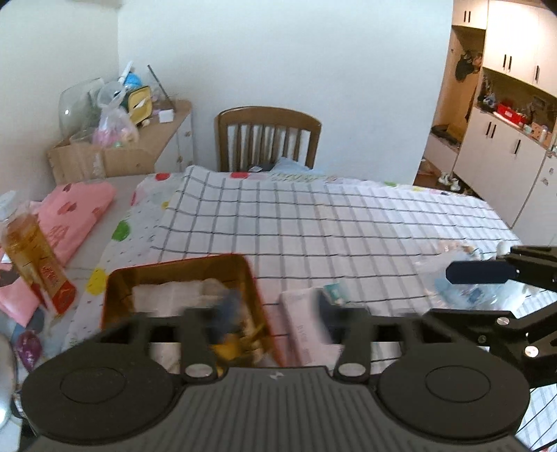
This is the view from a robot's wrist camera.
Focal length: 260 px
proximity winner the spot at [391, 94] vs the spot at [185, 197]: The spot at [185, 197]
the spot at [391, 94] to the spot at [101, 154] dist: 127.9cm
farther one between the spot at [89, 146] and the spot at [130, 48]: The spot at [130, 48]
the spot at [101, 154] range from camera: 53.1cm
Distance (the spot at [77, 112], the spot at [130, 48]): 60.4cm
Euclidean the spot at [80, 126]–the spot at [89, 146]: 8.6cm
viewer distance to the spot at [77, 112]: 49.2cm
the spot at [80, 126] z distance from camera: 51.1cm
